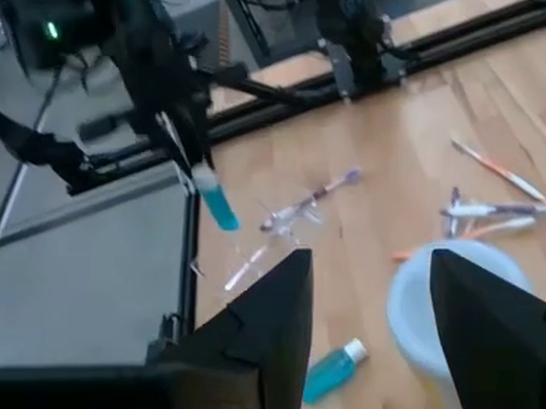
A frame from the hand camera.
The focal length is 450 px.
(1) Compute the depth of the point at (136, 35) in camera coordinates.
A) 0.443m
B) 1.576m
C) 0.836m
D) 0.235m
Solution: A)
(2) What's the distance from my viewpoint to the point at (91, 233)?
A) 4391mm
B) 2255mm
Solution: B)
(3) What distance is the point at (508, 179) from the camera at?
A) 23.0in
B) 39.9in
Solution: A)
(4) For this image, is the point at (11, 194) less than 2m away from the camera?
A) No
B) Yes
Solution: A)
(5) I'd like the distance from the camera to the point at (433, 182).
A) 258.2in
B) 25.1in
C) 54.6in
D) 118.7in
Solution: B)
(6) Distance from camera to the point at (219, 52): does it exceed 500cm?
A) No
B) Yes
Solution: A)
